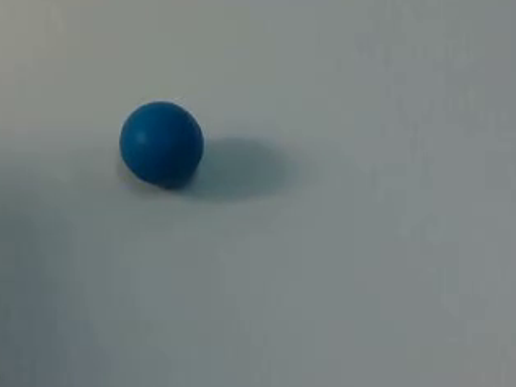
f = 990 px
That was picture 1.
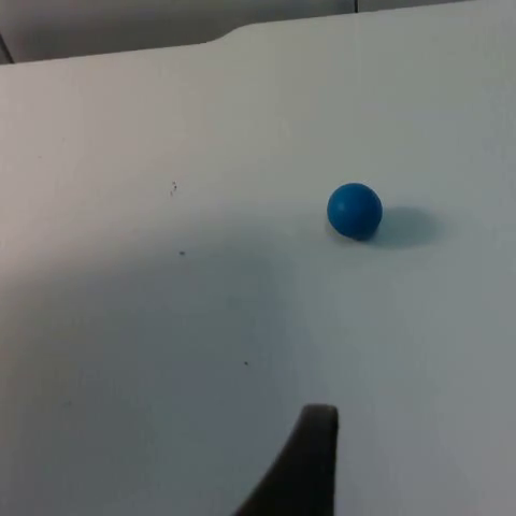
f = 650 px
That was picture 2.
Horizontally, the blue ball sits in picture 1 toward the left.
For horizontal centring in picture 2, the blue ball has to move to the left.
